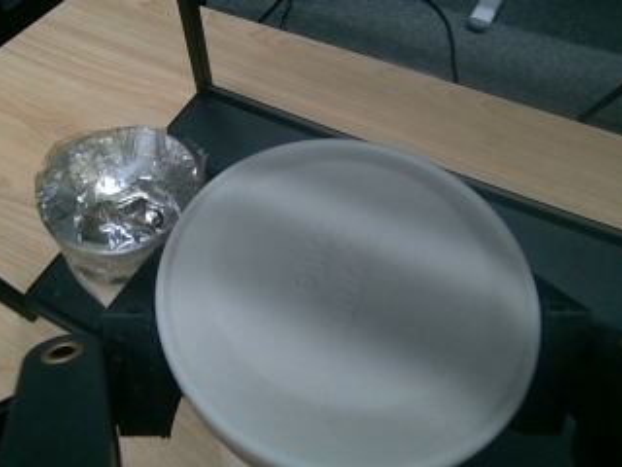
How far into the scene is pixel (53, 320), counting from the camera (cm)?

I'd say 21.8cm.

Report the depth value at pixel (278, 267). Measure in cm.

I'd say 7.6cm.

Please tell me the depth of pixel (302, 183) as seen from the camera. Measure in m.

0.086m or so.

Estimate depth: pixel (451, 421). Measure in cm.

The camera is 6.3cm from pixel (451, 421).

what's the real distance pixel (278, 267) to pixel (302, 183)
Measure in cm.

roughly 1.9cm

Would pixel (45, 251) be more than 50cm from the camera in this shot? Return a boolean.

false

